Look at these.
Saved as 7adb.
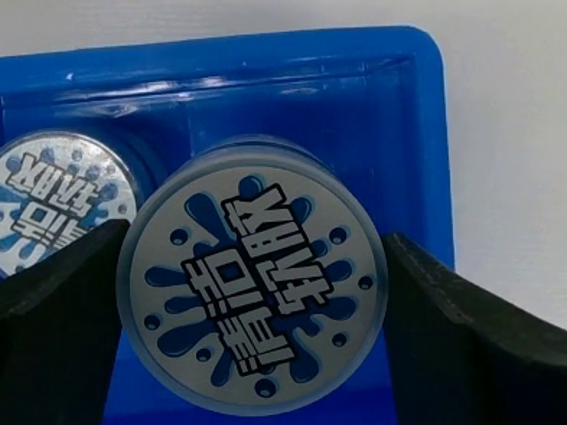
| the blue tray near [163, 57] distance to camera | 19.2 centimetres |
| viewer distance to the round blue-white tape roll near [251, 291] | 12.8 centimetres |
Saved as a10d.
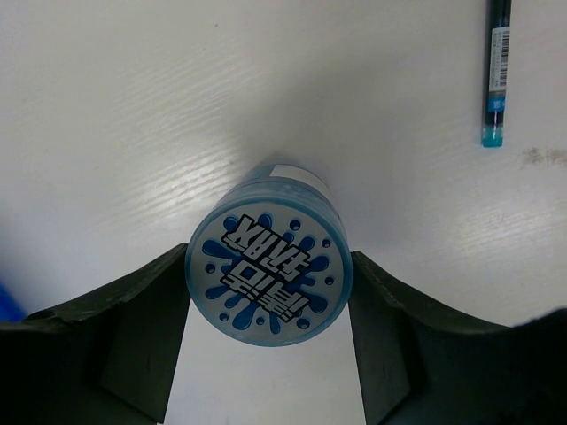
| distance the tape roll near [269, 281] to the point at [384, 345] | 5.0 centimetres |
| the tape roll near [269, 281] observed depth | 12.7 centimetres |
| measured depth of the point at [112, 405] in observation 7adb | 29.1 centimetres |
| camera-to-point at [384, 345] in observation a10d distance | 9.0 centimetres |
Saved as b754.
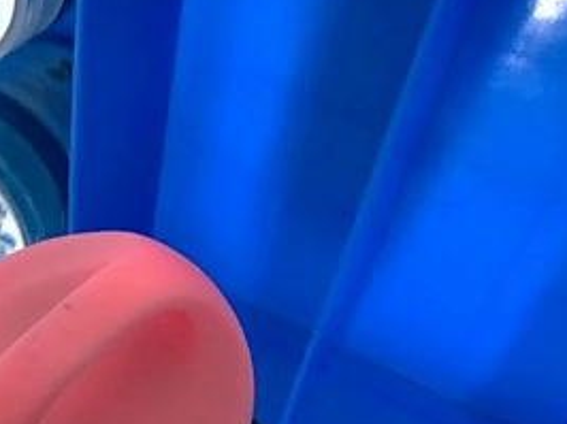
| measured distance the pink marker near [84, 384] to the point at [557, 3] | 16.3 centimetres |
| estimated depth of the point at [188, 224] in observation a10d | 21.6 centimetres |
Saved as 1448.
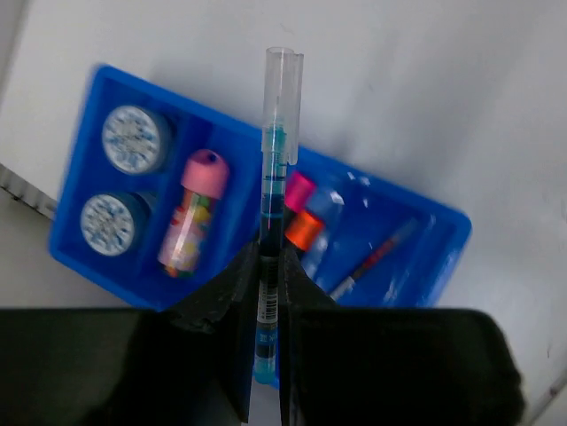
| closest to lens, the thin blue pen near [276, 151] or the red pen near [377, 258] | The thin blue pen |
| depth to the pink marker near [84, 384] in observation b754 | 11.0 centimetres |
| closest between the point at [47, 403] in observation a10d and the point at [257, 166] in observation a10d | The point at [47, 403] in observation a10d |
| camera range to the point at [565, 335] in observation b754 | 27.2 centimetres |
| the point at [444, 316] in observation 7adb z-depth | 8.9 centimetres |
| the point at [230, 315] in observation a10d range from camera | 13.1 centimetres |
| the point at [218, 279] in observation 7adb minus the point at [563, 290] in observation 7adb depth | -17.6 centimetres |
